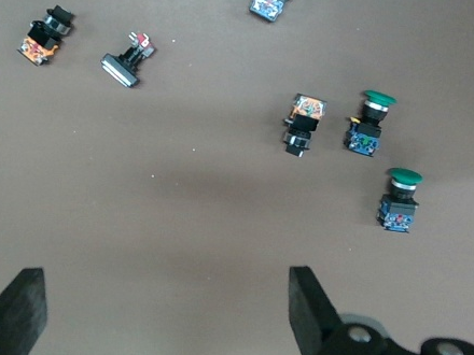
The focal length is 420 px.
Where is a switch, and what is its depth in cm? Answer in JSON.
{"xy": [138, 57], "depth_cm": 52.2}
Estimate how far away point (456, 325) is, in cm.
58.2
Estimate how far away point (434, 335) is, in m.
0.587
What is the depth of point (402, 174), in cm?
53.2
